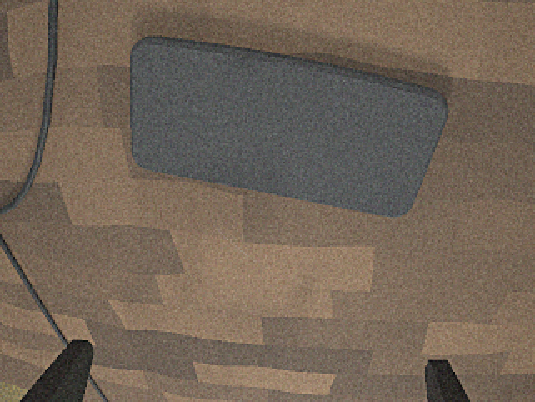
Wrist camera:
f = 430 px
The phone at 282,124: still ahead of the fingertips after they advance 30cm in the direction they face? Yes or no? no
